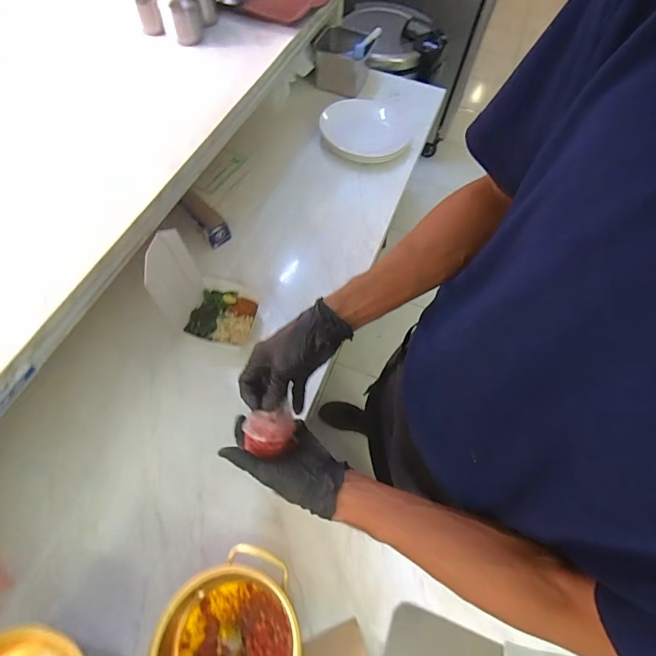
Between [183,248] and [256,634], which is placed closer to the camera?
[256,634]

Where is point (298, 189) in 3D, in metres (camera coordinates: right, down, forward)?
(-0.080, -0.371, 1.019)

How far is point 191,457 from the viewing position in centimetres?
62.8

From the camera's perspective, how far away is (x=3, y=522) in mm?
556

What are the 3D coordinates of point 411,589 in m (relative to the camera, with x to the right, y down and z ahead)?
(0.122, 0.381, 0.556)

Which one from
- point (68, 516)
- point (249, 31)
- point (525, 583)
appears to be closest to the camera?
point (525, 583)

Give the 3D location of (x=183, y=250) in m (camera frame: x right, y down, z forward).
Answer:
(-0.252, -0.135, 0.664)

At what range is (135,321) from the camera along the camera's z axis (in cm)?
73.7

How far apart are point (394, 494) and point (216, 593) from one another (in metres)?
0.325

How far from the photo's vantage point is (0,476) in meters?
0.582

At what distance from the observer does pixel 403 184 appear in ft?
3.448

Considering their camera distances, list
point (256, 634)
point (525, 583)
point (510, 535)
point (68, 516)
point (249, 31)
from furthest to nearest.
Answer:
point (249, 31), point (68, 516), point (256, 634), point (510, 535), point (525, 583)

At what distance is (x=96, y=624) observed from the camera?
503 millimetres

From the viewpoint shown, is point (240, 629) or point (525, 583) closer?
point (525, 583)

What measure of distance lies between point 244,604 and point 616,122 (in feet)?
2.177

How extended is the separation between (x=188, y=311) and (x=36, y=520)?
0.394 meters

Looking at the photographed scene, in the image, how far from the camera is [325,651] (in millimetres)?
512

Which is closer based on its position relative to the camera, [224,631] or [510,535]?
[510,535]

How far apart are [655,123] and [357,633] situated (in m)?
0.651

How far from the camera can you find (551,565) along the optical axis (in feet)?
1.043

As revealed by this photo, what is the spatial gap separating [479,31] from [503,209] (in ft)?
6.293

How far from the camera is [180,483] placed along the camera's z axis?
0.609 metres

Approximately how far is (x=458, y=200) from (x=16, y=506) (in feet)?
2.442
